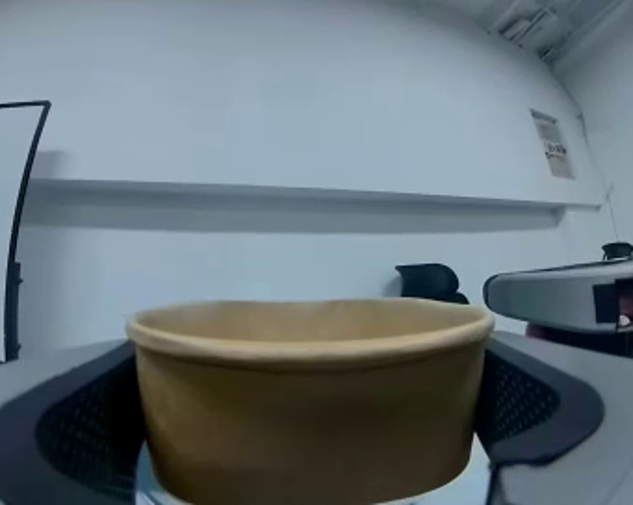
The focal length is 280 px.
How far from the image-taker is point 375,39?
133.3cm

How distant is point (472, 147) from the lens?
1414mm

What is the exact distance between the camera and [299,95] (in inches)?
45.00

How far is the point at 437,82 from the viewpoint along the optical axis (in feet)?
4.649

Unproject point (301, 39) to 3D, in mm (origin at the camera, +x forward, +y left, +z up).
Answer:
(1188, 75, 1090)

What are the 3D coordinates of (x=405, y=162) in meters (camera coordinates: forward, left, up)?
(1.255, -0.429, 0.422)

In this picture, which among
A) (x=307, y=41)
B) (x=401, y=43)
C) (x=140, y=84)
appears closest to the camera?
(x=140, y=84)

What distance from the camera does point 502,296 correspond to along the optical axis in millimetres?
150

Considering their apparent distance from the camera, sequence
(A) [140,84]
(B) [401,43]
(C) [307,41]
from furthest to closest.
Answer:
(B) [401,43] > (C) [307,41] > (A) [140,84]

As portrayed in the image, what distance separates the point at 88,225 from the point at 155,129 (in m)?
0.492

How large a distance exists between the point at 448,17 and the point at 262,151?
197.8 cm

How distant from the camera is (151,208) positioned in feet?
3.442

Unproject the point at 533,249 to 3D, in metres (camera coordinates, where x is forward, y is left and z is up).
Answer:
(1.645, -1.469, -0.028)

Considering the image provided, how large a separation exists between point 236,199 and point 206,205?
128mm

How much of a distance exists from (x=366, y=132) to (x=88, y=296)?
139.5 cm

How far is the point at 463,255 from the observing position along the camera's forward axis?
1.453 metres

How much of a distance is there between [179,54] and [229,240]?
89.1 cm

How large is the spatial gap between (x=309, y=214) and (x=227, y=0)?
1.259 m

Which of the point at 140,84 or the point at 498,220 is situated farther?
the point at 498,220

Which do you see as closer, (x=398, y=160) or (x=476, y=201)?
(x=398, y=160)

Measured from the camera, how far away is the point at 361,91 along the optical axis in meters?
1.241

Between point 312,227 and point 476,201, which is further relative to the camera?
point 476,201

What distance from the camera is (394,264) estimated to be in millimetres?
1327
